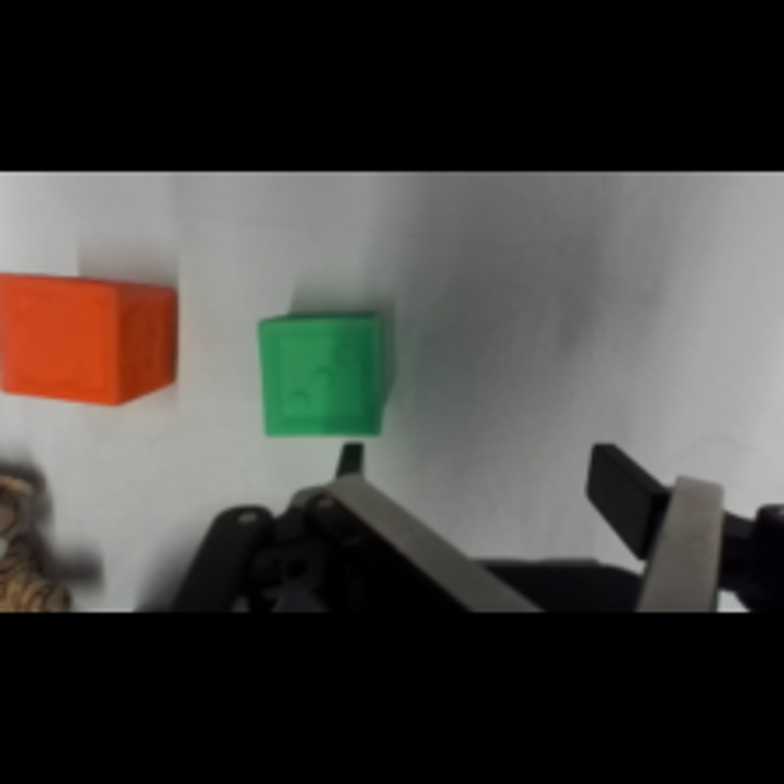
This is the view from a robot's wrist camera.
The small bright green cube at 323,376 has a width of 52 mm.
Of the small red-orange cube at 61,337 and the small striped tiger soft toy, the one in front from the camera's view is the small red-orange cube.
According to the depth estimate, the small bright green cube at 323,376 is 184 mm from the camera.
